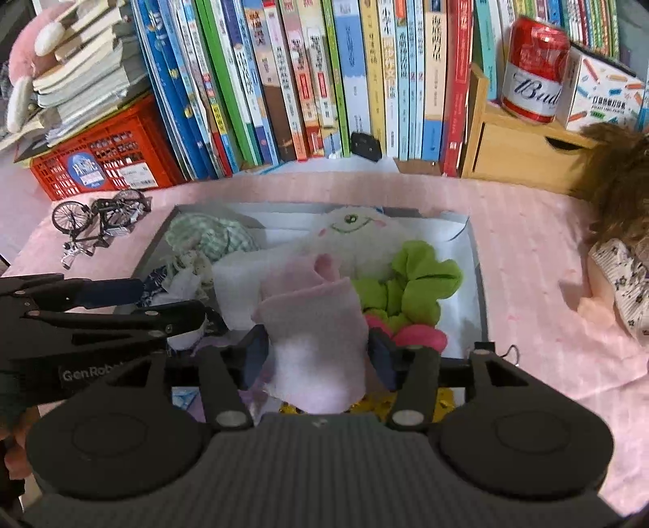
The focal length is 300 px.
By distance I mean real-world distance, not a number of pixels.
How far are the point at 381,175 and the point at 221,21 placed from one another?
0.847ft

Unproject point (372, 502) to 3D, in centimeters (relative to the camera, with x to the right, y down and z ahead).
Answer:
(0.8, 3.7, 3.5)

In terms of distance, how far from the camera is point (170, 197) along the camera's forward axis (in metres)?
0.362

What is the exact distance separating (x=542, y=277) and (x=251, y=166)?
14.73 inches

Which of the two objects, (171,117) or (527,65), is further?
(171,117)

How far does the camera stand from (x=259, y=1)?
0.220m

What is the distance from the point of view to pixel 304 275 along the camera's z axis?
14.3 cm

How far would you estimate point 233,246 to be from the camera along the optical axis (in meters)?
0.237

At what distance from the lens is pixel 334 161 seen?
376mm

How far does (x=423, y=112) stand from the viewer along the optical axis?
31.1 centimetres

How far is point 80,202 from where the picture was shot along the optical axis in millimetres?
402

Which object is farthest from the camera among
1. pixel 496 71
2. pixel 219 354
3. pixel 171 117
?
pixel 171 117

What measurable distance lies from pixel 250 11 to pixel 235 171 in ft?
0.709

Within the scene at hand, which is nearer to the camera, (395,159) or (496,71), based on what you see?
(496,71)

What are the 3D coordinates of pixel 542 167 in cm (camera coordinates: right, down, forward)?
(26.3, -10.9, 27.8)

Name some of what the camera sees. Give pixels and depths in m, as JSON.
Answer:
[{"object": "wooden drawer", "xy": [523, 150], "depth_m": 0.272}, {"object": "red can", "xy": [536, 68], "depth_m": 0.191}, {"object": "grey box", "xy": [477, 285], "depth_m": 0.207}, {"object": "pink-white cloth", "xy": [316, 325], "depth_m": 0.129}, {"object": "model bicycle", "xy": [102, 219], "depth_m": 0.343}, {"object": "white plush toy", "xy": [353, 227], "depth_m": 0.239}]

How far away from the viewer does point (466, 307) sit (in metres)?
0.210

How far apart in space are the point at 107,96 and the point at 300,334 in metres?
0.349
